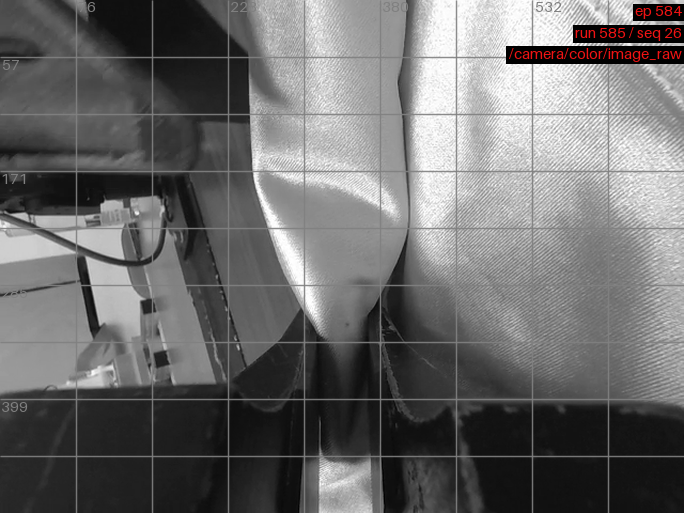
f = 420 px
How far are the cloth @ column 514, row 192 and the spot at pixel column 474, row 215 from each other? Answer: ~1.3cm
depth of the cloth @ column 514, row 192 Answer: ~9.5cm
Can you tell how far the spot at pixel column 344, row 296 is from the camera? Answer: ~11.6cm
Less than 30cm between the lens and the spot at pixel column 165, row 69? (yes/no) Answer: yes
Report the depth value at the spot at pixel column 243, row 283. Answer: ~30.3cm
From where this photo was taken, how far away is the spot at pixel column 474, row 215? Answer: ~10.6cm
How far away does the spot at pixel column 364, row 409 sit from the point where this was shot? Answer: ~12.3cm
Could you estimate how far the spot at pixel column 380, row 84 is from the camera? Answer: ~11.1cm
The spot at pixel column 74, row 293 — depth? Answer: ~239.8cm
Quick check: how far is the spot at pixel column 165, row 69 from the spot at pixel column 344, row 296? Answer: ~11.6cm
